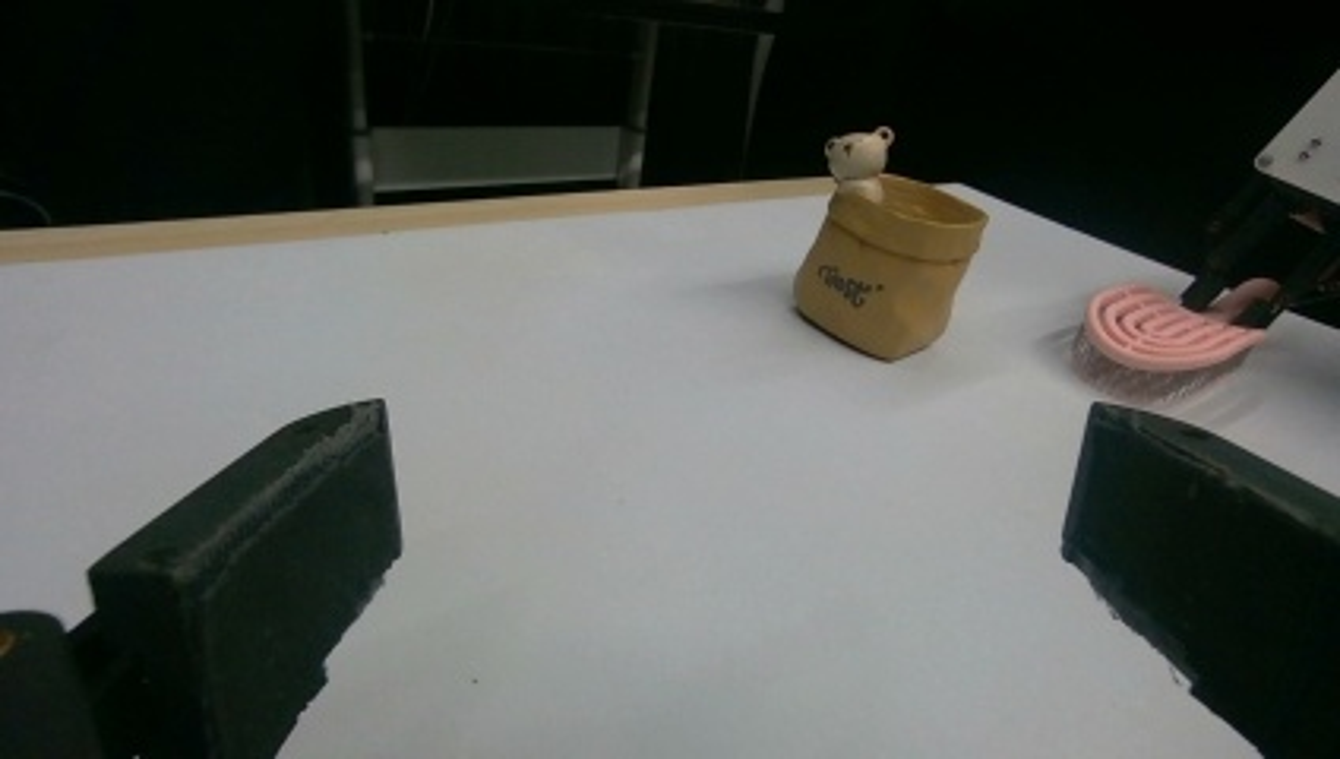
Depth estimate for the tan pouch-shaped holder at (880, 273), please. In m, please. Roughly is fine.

0.34

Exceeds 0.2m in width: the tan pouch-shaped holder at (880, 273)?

no

